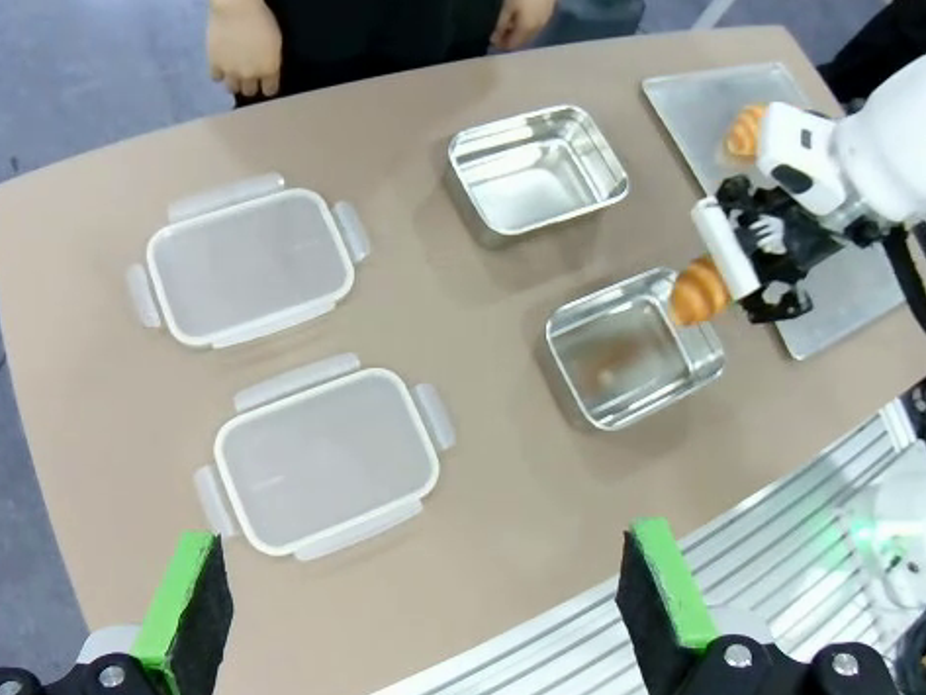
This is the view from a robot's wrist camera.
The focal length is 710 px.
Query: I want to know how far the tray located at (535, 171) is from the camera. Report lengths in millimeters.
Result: It's 782 millimeters away.
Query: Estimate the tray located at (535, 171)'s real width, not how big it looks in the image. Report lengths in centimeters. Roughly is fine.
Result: About 12 centimeters.
